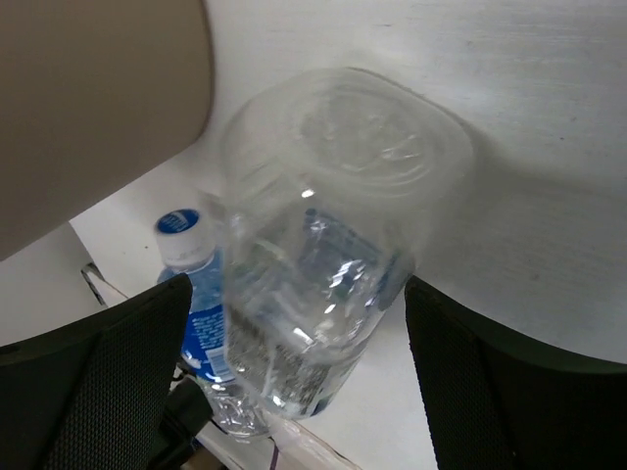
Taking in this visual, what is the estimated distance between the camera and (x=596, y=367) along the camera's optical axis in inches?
2.38

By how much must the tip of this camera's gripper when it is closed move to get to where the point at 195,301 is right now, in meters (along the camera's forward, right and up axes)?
(0.081, -0.065, -0.020)

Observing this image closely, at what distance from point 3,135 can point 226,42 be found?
9.2cm

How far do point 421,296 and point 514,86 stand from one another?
6.7 centimetres

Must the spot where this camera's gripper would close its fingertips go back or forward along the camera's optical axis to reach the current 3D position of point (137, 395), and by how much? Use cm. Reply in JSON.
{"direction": "back", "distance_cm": 4.5}

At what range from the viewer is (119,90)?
0.448 feet

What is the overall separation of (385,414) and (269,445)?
34.3 cm

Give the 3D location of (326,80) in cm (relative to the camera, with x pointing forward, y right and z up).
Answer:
(14.2, 0.5, 6.0)

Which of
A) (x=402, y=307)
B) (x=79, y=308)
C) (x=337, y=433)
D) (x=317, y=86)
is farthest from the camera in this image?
(x=79, y=308)

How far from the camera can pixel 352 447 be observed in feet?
1.118

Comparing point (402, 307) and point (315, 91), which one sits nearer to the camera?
point (315, 91)

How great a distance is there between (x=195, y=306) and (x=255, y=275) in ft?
0.328

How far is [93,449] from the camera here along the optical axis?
0.085m

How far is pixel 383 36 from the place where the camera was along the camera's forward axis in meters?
0.120

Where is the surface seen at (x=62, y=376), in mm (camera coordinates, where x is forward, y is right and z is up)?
(74, -49, -26)

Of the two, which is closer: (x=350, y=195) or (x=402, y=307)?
(x=350, y=195)

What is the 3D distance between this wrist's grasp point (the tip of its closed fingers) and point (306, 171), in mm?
44

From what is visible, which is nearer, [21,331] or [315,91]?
[315,91]

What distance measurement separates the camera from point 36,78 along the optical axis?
11.4 centimetres

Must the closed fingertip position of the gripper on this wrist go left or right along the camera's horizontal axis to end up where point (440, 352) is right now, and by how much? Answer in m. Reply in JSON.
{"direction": "right", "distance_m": 0.041}

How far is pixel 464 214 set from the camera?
138 millimetres

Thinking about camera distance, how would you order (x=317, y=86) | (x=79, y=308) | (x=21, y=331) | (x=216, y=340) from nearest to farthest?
(x=317, y=86)
(x=216, y=340)
(x=21, y=331)
(x=79, y=308)

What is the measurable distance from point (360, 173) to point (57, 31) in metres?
0.108

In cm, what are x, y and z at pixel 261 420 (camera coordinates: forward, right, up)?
(45.2, -6.2, -21.3)

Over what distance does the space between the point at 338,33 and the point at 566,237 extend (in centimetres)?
10.0

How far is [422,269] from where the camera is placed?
0.166 meters

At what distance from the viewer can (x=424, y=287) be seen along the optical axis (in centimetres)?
12.7
